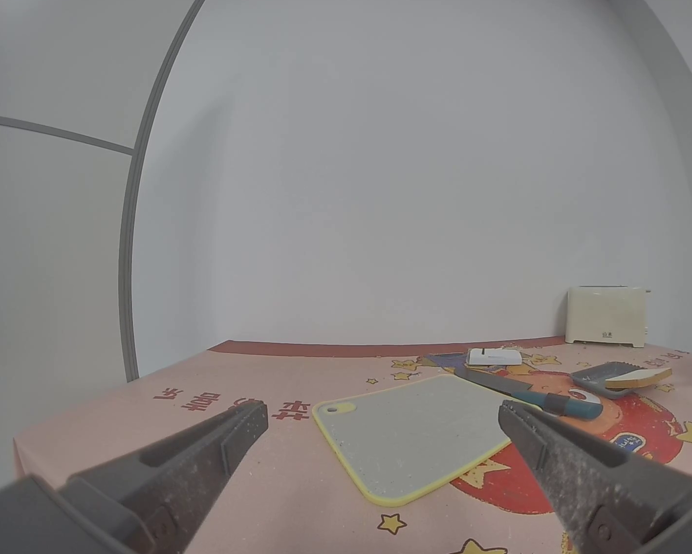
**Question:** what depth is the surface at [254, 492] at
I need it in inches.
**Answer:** 6.7 inches

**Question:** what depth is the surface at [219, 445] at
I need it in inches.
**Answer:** 2.7 inches

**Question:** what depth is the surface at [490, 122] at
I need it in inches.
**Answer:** 26.0 inches

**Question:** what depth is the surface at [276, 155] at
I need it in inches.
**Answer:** 28.4 inches

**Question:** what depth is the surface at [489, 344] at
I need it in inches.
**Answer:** 24.2 inches

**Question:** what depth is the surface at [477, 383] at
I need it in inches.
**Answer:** 14.5 inches

